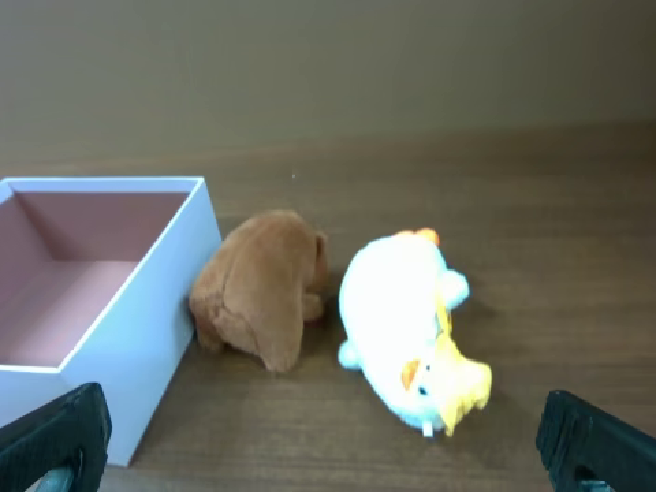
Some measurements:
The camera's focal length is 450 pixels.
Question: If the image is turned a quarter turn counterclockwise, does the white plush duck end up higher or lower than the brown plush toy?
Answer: Higher.

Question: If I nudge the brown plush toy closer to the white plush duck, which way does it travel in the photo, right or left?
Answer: Right.

